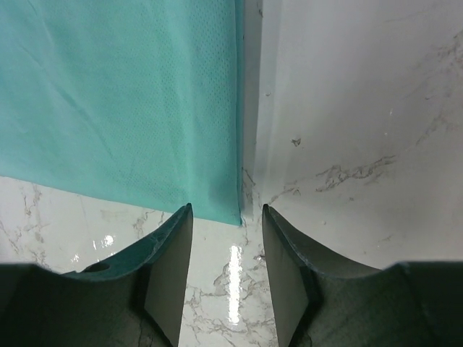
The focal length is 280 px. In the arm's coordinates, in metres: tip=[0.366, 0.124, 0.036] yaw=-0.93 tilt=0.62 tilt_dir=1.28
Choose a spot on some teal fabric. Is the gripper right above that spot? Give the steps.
Teal fabric: pixel (121, 104)
Where the gripper would land: (239, 198)
Gap right in the image ≈ -0.066 m
Gap up in the image ≈ 0.053 m
Image right, in the arm's axes = (cos(yaw), sin(yaw)) = (cos(-0.93), sin(-0.93)) = (0.598, -0.802)
Image up, in the arm's axes = (-sin(yaw), cos(yaw)) = (0.802, 0.598)
Move = gap right × image right + gap up × image up = -0.066 × (0.598, -0.802) + 0.053 × (0.802, 0.598) = (0.003, 0.085) m
Goal = tip + move = (0.366, 0.124) + (0.003, 0.085) = (0.369, 0.209) m
Length of the move = √(0.003² + 0.085²) = 0.085 m
Lined up (within 0.02 m)? 0.085 ≥ 0.02, so no
